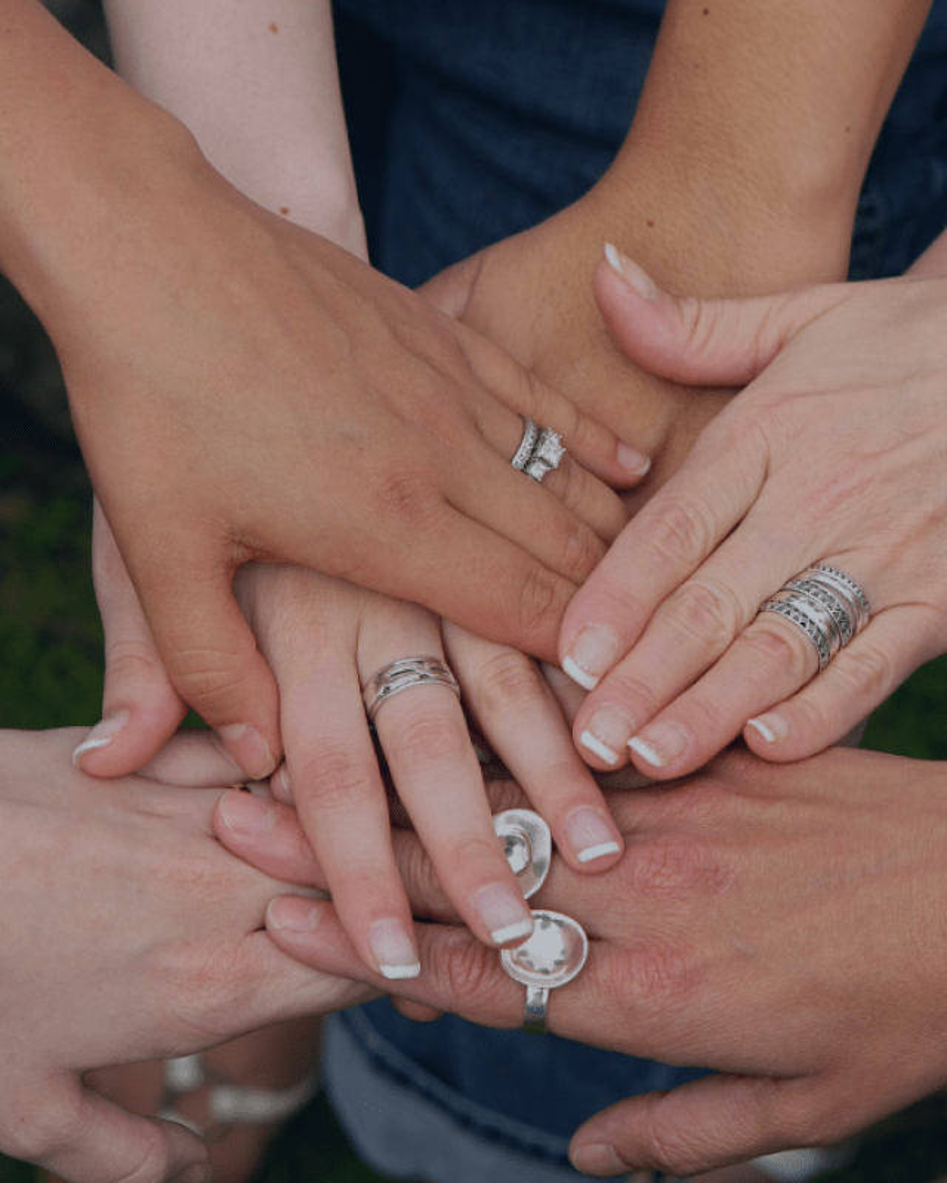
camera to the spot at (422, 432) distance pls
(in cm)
~34.5 cm.
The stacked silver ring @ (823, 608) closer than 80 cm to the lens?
Yes.
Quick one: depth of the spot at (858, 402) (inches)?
~14.4 in.
